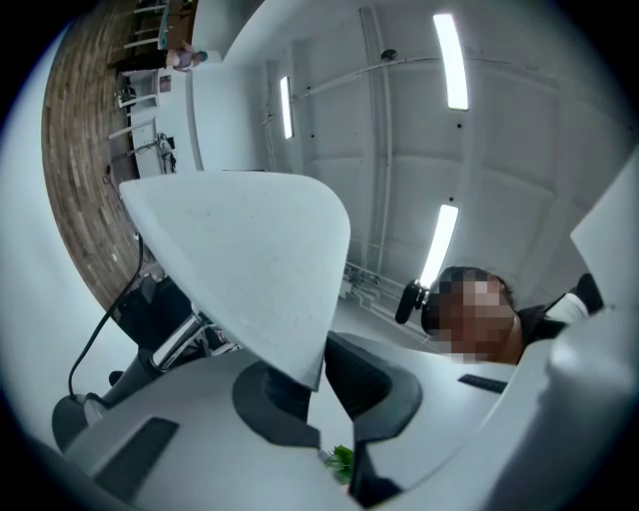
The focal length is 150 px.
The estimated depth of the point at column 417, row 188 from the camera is 2.04 meters.
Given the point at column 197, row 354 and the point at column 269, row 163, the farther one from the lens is the point at column 269, row 163.
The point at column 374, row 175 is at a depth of 2.23 meters.
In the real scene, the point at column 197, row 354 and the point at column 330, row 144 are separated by 3.64 meters, point to point.
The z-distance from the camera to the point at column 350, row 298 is 3.53 meters.
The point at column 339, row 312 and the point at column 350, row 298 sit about 0.49 meters from each other.
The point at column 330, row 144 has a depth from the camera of 2.61 meters.
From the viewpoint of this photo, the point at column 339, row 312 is 3.22 meters away.
